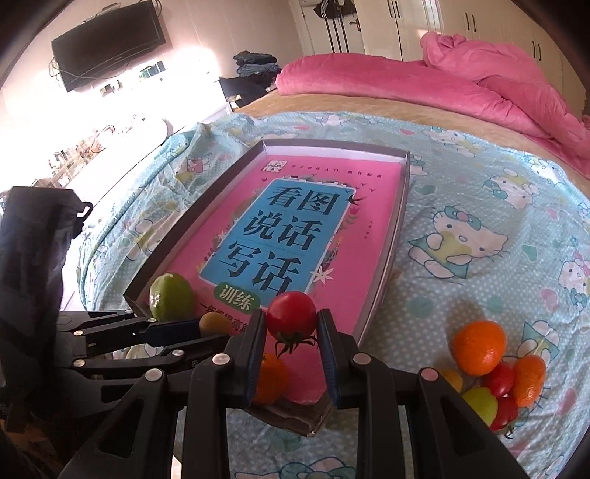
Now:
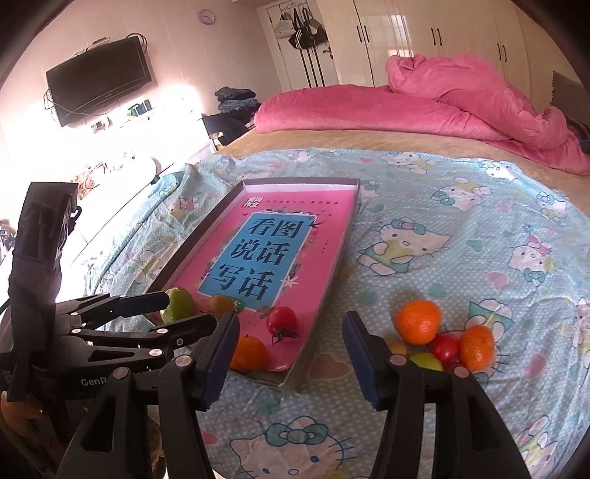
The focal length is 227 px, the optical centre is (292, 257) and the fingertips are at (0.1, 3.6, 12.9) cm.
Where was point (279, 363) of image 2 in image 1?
[304, 394]
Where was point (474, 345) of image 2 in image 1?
[530, 380]
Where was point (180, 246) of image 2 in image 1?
[182, 216]
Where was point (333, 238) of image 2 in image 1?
[378, 220]
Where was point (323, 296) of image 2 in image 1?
[371, 300]
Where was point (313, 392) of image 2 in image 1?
[345, 428]
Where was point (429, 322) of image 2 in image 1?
[494, 349]
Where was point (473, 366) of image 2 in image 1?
[522, 402]
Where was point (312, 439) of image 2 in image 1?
out of view
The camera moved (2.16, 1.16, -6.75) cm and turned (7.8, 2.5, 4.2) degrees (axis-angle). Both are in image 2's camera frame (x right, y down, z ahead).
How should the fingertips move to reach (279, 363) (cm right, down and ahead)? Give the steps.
Match in image 1: (304, 394)
Lens distortion: too large to triangulate
Depth by eye: about 18.5 cm
Right of the camera: about -1.2 cm
Down from the camera: about 9.3 cm
Offset = (right, down, depth) - fingertips = (-1.2, 9.3, 18.5) - (0.1, 3.6, 12.9) = (-1.3, 5.7, 5.6) cm
Between the fingers? no
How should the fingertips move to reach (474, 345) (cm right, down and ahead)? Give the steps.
Match in image 1: (530, 380)
Lens distortion: too large to triangulate
Depth by eye: about 13.6 cm
Right of the camera: about 15.5 cm
Down from the camera: about 7.4 cm
Offset = (right, down, depth) - fingertips = (15.5, 7.4, 13.6) - (0.1, 3.6, 12.9) = (15.4, 3.8, 0.7) cm
Between the fingers? no
